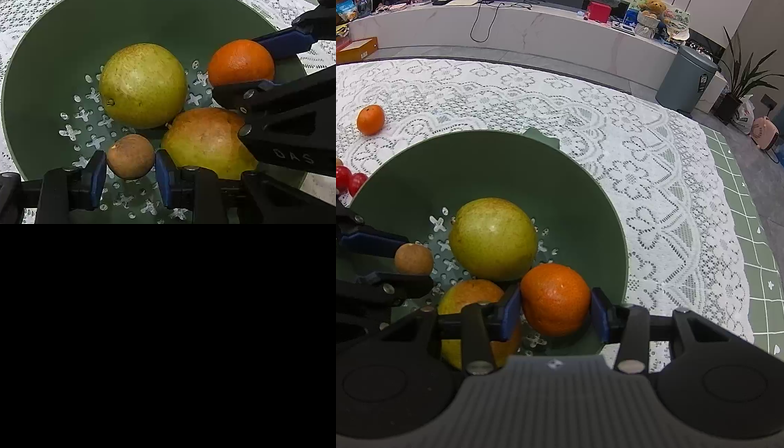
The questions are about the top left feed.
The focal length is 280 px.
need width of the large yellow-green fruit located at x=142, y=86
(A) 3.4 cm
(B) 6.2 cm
(B) 6.2 cm
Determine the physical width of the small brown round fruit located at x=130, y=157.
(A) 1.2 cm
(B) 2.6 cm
(B) 2.6 cm
